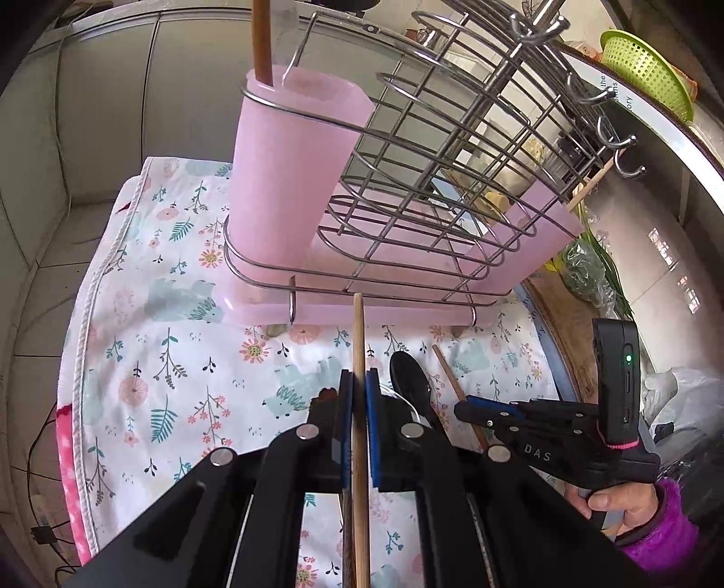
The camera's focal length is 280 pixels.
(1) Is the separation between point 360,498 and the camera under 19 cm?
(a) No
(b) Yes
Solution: (b) Yes
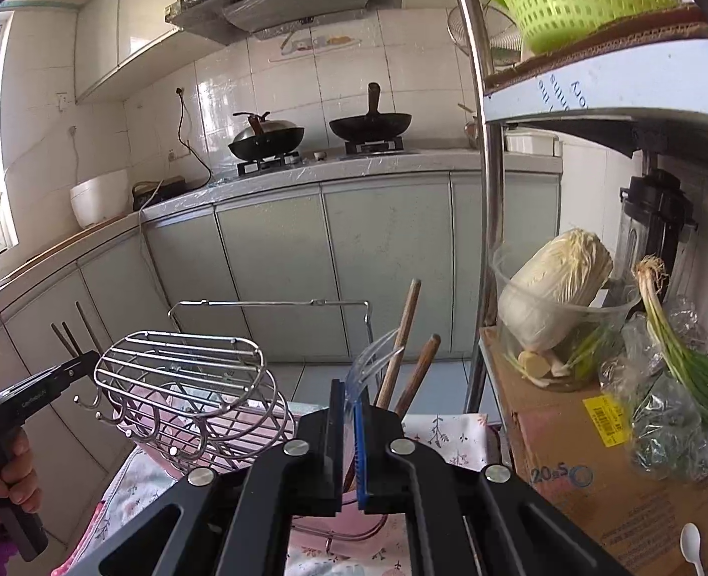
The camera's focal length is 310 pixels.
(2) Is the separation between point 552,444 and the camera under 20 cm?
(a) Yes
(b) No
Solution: (b) No
